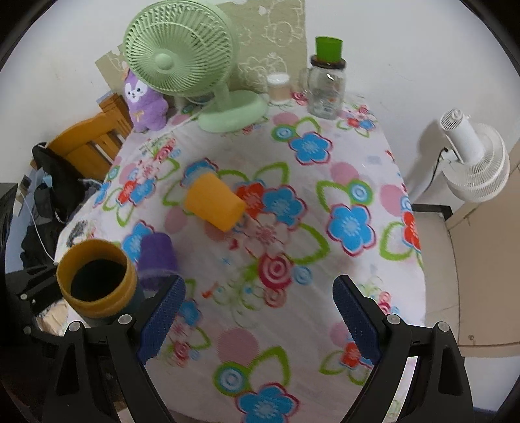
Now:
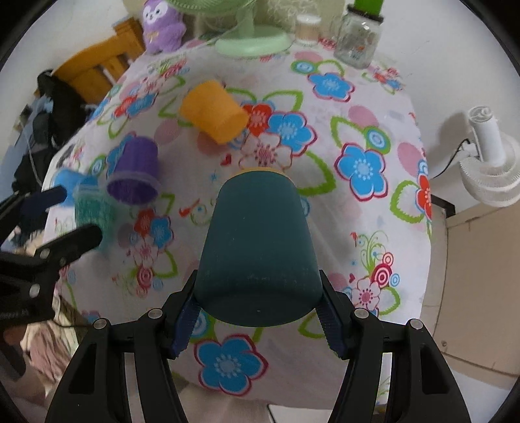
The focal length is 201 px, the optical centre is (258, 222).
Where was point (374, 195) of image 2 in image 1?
[364, 247]
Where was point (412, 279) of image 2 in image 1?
[410, 307]
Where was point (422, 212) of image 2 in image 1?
[410, 247]
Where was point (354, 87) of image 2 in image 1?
[331, 143]
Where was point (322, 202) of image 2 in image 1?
[321, 267]
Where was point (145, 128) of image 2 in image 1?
[153, 217]
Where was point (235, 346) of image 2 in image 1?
[269, 392]
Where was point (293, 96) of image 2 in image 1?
[279, 169]
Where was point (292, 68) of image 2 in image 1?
[274, 136]
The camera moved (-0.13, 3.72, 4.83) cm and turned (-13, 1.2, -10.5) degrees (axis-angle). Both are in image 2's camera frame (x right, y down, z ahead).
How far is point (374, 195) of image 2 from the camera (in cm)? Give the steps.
Same point in image 1: (364, 247)
Lens distortion: too large to triangulate
Estimated depth ≈ 22.1 cm
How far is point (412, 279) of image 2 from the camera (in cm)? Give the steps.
Same point in image 1: (410, 307)
Lens distortion: too large to triangulate
Estimated depth ≈ 19.2 cm
